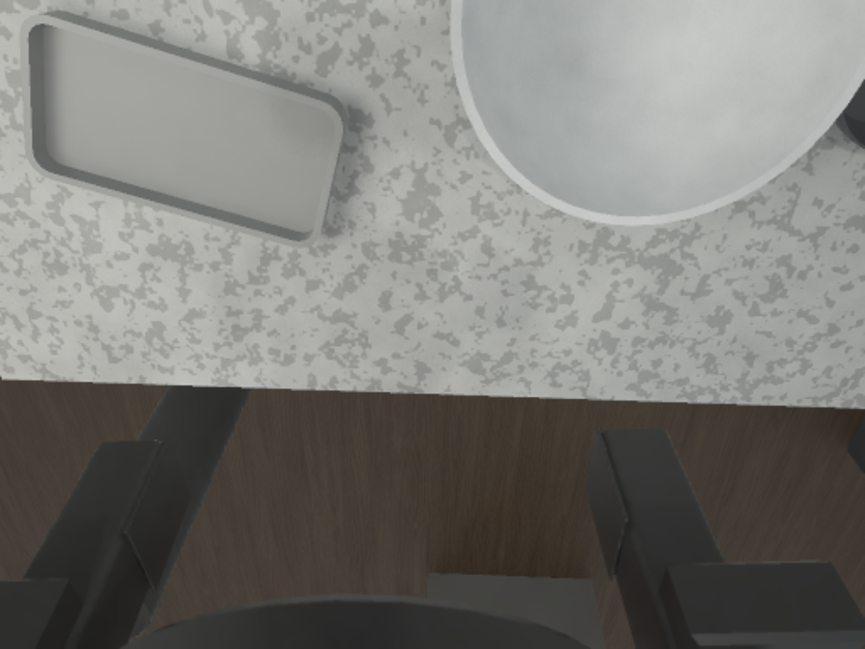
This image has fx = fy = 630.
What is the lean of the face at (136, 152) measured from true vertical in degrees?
90 deg
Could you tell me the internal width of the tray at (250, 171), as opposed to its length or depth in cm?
7 centimetres
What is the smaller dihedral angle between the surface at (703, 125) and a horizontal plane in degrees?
57 deg
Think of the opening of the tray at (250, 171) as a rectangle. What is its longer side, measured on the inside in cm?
15 centimetres
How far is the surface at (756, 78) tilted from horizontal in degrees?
58 deg
